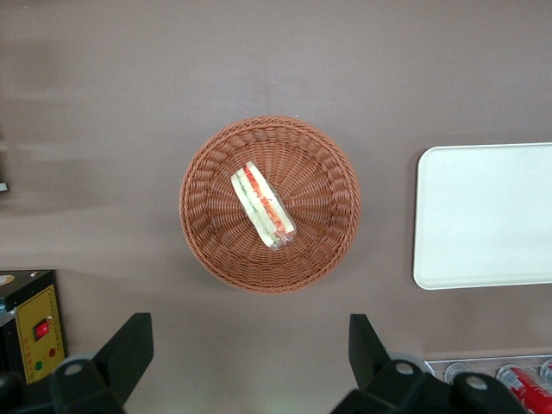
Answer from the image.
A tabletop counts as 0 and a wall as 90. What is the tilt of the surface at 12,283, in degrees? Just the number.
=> 89
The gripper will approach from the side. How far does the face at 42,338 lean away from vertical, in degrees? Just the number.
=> 4
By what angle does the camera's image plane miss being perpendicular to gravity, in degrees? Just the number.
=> 10
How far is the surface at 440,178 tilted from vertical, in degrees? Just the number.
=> 89
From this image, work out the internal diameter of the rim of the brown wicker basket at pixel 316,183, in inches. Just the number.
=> 10.8
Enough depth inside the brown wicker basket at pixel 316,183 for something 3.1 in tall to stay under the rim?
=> No.
